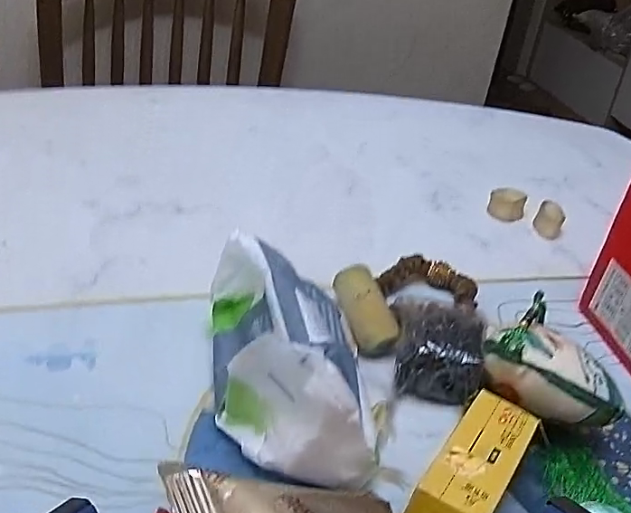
which one closer to camera, the surface at (132,236) or the surface at (334,3)?
=> surface at (132,236)
how far away is the surface at (465,330) from the camera in this shot
Answer in centimetres. Just the number.
=> 33.2
Give me the depth of the surface at (48,397). Answer in centimetres. Just the number.
=> 28.6
From where this photo was taken, how far away is the surface at (280,72) (centimetres)? Just the number.
=> 120.1
Let me check the distance from the surface at (465,330) to the surface at (56,248). Answer in centimetres. Just the number.
=> 23.5
